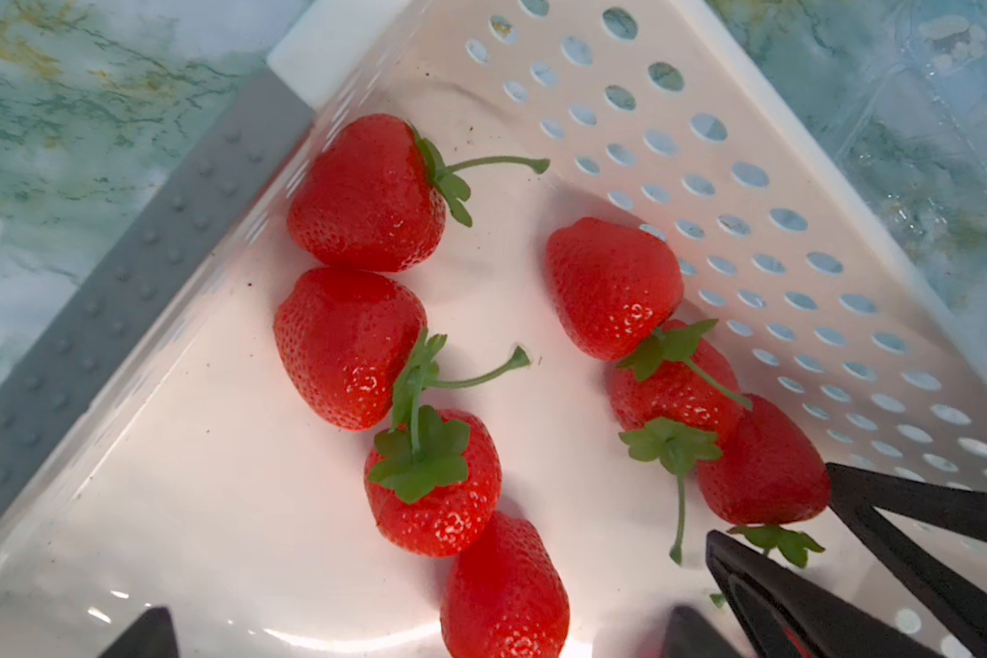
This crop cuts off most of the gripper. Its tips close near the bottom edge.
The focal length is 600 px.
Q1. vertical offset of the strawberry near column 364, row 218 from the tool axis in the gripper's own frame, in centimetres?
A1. 3.7 centimetres up.

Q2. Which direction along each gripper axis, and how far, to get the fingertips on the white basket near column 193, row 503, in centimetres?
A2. 6.3 centimetres to the left, then 4.1 centimetres down, then 7.1 centimetres forward.

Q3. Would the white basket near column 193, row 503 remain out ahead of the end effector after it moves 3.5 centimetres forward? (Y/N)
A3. Y.

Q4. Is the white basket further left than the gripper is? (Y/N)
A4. Y.

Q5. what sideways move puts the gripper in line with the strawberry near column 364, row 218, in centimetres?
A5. 1.1 centimetres to the left.

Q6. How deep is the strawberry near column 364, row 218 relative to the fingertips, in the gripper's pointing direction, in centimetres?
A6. 8.5 centimetres.

